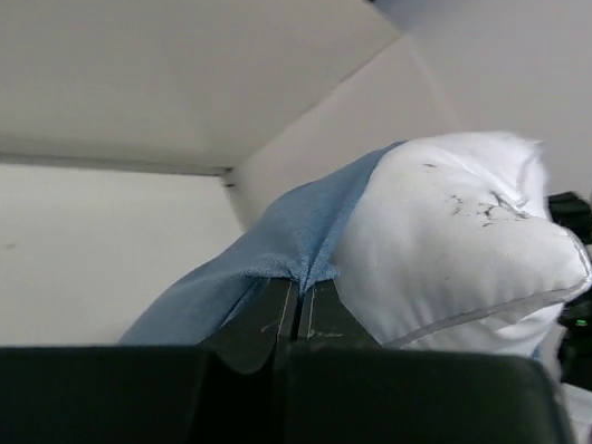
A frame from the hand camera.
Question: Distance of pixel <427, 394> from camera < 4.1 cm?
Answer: Yes

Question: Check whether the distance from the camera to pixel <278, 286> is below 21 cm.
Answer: Yes

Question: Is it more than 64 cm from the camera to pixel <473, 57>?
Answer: Yes

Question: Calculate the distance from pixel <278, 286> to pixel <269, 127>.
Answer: Around 98.1 cm

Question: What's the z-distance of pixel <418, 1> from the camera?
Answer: Around 88.1 cm

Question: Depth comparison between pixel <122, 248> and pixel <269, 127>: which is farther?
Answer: Pixel <269, 127>

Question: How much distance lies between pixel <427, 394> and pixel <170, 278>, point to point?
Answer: Around 87.1 cm

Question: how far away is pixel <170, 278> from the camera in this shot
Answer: Around 86.0 cm

